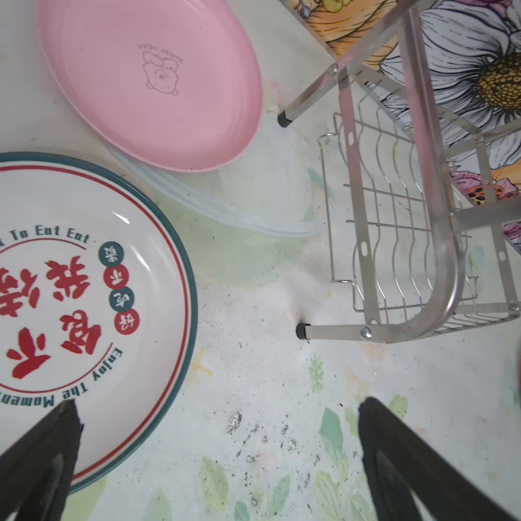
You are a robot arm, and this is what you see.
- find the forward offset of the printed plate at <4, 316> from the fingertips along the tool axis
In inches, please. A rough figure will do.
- 4 inches.
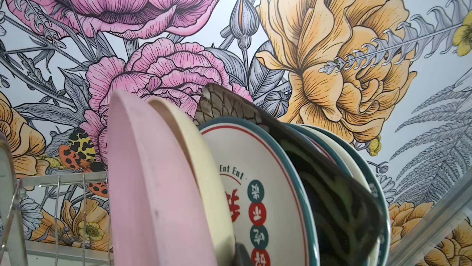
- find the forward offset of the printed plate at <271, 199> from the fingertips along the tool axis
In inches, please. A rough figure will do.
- 2 inches.
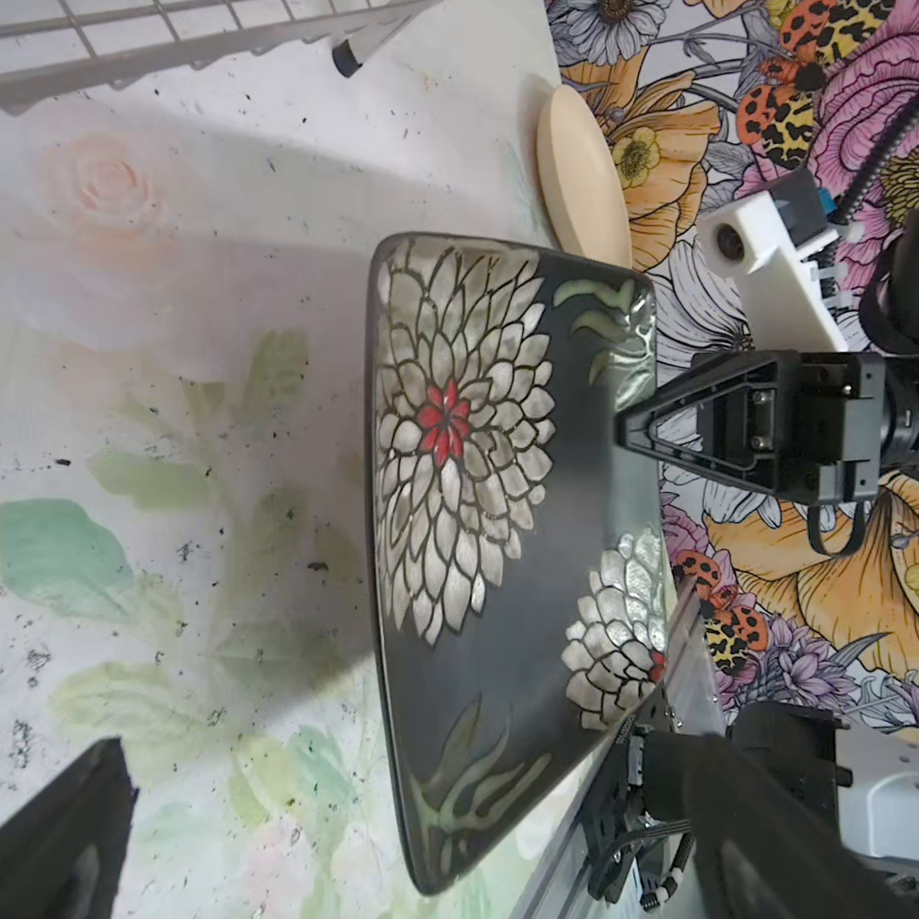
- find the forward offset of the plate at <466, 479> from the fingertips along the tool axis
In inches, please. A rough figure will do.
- 4 inches.
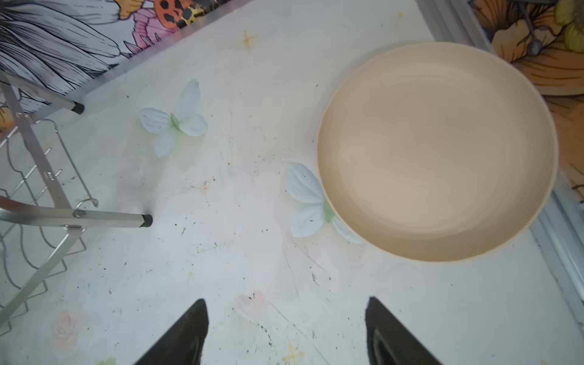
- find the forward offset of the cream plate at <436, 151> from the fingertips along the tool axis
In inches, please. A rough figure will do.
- 6 inches.
